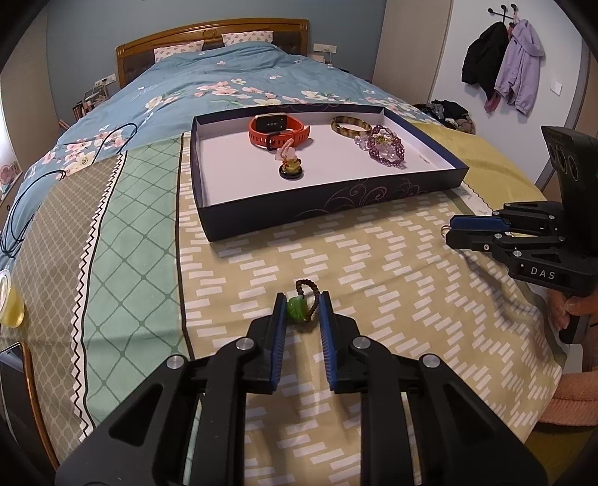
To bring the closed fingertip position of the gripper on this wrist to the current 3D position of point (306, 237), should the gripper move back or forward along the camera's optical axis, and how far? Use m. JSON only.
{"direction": "forward", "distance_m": 0.036}

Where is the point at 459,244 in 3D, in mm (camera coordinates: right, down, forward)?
(135, 3, 164)

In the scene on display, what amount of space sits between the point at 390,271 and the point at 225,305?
11.2 centimetres

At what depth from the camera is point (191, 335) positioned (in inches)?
4.35

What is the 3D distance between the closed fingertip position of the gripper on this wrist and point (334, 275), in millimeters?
30

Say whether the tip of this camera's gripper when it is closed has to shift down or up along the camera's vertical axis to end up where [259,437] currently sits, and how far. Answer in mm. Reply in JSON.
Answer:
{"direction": "down", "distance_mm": 61}

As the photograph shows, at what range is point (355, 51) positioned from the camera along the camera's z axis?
1.82 metres

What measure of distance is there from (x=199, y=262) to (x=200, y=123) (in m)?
0.20

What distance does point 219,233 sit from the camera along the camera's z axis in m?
0.15

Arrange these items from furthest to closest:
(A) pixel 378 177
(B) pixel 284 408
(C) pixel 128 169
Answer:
1. (C) pixel 128 169
2. (A) pixel 378 177
3. (B) pixel 284 408

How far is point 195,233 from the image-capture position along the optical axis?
0.520 feet

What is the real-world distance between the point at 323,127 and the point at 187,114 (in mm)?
346

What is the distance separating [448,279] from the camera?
152 millimetres

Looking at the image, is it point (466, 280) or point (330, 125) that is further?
point (330, 125)

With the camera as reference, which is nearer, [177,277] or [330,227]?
[177,277]

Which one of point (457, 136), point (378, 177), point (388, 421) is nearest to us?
point (388, 421)

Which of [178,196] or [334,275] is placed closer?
[334,275]

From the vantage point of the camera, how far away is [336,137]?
27.8 centimetres

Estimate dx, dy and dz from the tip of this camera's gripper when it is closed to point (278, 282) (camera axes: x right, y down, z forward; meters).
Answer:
(-0.014, -0.009, 0.009)

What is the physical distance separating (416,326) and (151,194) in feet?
0.80

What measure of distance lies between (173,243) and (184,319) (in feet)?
0.20

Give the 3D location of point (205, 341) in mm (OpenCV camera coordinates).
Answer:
(-53, 55, 110)

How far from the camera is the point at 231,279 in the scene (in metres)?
0.14

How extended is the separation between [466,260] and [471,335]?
7.2 cm

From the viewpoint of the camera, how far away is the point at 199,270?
0.457 feet

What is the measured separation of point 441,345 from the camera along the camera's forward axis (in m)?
0.12

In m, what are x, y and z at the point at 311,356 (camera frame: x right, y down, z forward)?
(0.005, 0.062, 0.112)
